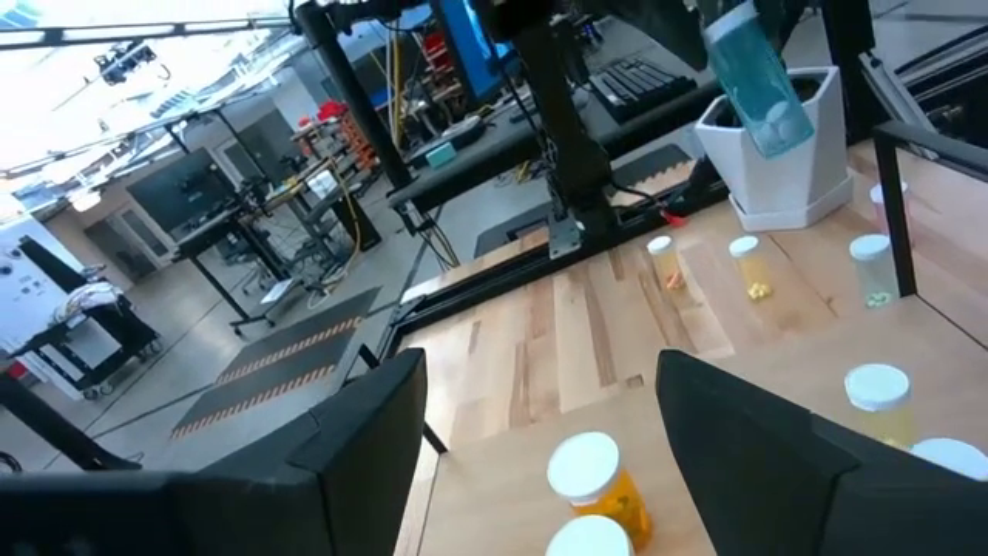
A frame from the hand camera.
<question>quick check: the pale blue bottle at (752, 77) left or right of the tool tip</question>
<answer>right</answer>
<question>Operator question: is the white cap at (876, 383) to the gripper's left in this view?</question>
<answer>nope</answer>
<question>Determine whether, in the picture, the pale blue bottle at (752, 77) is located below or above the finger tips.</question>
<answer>above</answer>
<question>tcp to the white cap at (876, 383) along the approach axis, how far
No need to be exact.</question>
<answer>approximately 12cm</answer>
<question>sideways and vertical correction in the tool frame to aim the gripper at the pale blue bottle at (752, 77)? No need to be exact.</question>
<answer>10cm to the right, 7cm up</answer>
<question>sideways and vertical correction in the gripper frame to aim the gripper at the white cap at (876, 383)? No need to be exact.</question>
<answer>18cm to the right, 8cm down</answer>
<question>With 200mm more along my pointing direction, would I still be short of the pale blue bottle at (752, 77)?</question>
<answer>nope</answer>
